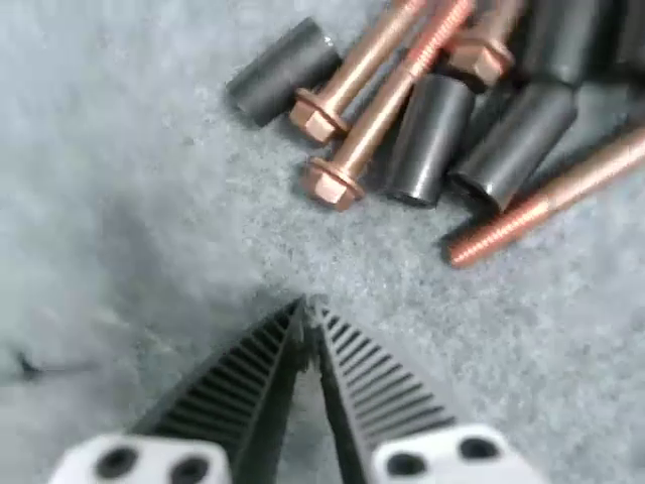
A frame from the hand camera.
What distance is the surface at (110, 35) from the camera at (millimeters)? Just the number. 165
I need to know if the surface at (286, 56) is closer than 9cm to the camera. no
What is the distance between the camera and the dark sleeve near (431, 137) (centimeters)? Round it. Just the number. 12
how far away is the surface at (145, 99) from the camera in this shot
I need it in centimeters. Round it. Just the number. 16
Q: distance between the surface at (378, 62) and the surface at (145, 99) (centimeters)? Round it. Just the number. 8
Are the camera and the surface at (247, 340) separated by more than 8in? no
